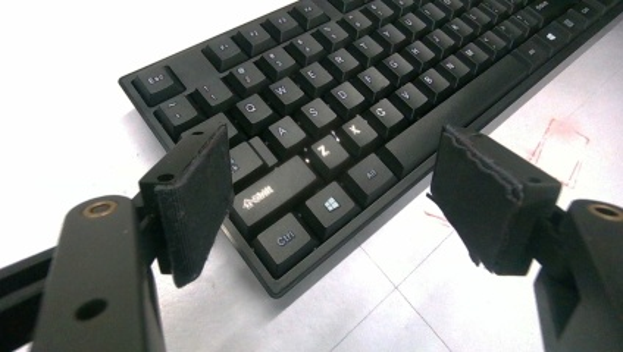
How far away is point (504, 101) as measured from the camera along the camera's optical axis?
0.177 meters

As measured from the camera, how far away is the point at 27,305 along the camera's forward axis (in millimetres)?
61

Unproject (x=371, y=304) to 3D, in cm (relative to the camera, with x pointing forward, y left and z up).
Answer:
(13.3, -2.5, -5.4)

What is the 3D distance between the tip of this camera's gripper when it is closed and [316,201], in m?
0.029

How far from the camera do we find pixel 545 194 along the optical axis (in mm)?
66

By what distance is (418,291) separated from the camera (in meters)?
0.138

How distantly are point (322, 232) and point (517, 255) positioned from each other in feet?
0.234

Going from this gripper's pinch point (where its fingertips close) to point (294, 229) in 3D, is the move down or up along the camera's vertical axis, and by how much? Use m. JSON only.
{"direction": "down", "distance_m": 0.026}

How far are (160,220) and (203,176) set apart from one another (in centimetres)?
1.7

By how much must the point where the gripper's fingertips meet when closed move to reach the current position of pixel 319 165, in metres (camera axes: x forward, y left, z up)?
(0.035, 0.001, 0.000)

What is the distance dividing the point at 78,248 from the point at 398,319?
117 mm

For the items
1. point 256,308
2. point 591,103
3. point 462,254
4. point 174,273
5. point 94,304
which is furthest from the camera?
point 591,103

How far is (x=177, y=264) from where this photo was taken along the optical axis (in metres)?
0.080

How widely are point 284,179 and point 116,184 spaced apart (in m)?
0.079

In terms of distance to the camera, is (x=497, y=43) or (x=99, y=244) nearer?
(x=99, y=244)

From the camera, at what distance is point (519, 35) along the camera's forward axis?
196mm

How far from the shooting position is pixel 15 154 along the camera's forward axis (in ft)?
0.482

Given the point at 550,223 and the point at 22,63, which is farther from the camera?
the point at 22,63

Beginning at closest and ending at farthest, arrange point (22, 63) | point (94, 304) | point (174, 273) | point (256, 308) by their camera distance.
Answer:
point (94, 304) < point (174, 273) < point (256, 308) < point (22, 63)

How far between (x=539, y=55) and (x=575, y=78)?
0.046 m

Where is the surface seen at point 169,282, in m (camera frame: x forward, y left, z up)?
(0.129, 0.058, -0.043)

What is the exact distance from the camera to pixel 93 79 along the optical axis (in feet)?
0.560

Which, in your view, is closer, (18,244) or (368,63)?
(18,244)

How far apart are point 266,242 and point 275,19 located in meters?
0.125

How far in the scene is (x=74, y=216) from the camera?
7.1cm

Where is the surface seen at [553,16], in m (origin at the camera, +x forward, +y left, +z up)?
(0.215, -0.164, 0.108)

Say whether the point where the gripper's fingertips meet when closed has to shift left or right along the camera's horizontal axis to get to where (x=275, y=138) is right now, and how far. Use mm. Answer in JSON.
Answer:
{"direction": "left", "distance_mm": 21}
